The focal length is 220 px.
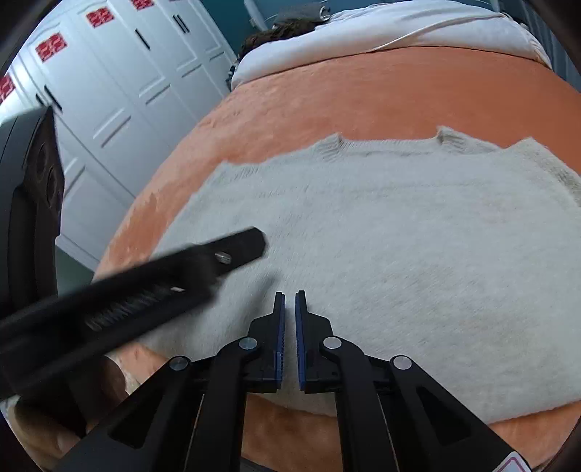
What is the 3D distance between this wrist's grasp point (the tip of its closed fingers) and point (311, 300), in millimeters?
29

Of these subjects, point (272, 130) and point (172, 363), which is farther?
point (272, 130)

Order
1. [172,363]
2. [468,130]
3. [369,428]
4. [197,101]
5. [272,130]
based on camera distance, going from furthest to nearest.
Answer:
1. [197,101]
2. [272,130]
3. [468,130]
4. [172,363]
5. [369,428]

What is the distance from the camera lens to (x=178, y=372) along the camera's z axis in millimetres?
63

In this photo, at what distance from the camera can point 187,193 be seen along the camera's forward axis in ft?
1.206

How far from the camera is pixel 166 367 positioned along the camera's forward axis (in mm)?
64

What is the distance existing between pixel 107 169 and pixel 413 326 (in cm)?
144.3

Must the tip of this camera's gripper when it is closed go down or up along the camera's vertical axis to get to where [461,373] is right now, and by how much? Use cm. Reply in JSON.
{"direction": "down", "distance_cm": 4.3}

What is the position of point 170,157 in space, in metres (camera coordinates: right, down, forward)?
(-0.374, -0.268, 0.581)

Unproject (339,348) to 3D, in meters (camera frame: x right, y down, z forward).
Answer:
(0.018, 0.040, 0.079)

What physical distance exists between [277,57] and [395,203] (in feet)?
3.162

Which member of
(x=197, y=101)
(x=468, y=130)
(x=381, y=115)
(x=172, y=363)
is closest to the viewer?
(x=172, y=363)

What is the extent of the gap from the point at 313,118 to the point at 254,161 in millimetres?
130

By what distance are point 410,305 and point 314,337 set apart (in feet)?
0.251

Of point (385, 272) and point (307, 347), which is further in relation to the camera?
point (385, 272)

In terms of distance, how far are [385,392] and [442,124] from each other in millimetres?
319

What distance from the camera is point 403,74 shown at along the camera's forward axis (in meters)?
0.354

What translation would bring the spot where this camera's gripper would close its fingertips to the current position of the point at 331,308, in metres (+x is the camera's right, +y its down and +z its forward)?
(0.025, 0.007, 0.017)

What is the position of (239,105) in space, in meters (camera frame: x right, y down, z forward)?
(-0.169, -0.442, 0.604)

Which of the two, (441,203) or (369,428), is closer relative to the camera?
(369,428)

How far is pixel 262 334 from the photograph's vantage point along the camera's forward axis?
9.3 cm

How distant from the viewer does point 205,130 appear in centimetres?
57.9

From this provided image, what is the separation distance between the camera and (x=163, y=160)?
1258 mm

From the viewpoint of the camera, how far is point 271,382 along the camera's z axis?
2.65 inches

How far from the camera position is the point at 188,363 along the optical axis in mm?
68

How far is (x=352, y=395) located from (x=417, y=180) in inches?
7.38

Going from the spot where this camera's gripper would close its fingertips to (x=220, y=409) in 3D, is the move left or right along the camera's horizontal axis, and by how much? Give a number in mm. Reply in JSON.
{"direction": "left", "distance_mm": 21}
